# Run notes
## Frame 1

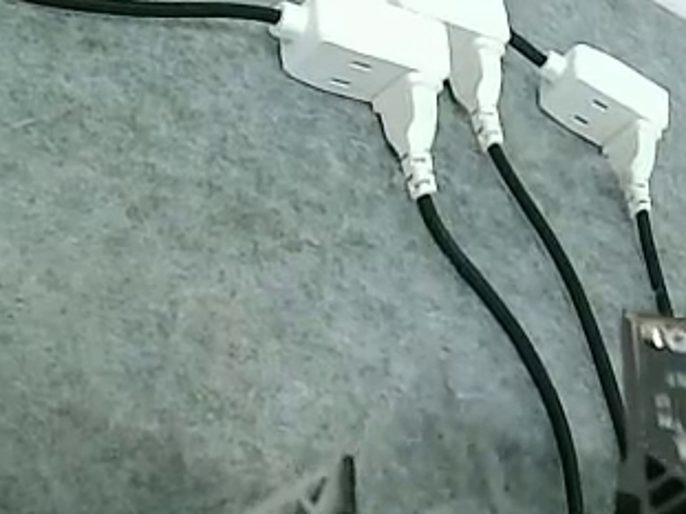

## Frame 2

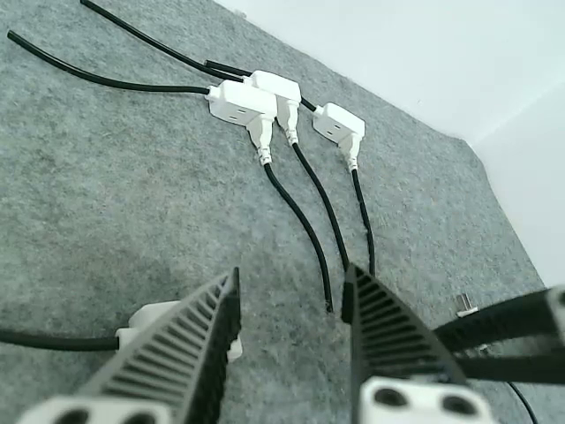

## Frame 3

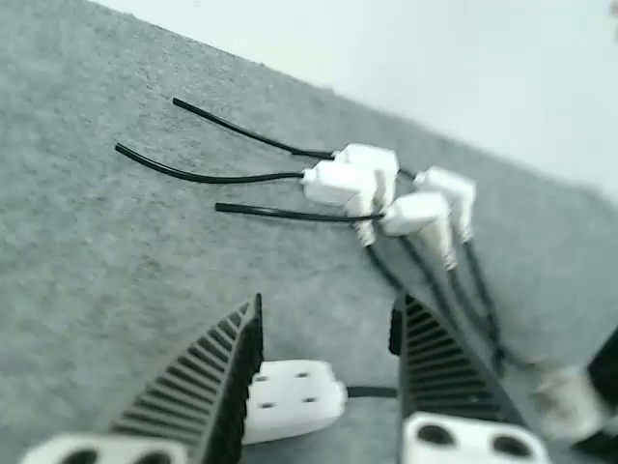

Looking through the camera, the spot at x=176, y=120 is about 32 cm away.
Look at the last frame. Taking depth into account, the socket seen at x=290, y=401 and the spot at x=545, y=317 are 29 cm apart.
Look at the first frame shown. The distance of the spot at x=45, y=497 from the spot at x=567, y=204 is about 24 cm.
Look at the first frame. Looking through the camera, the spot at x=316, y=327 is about 27 cm away.
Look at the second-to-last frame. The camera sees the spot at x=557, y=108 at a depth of 65 cm.
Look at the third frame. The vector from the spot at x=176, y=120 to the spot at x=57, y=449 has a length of 28 cm.
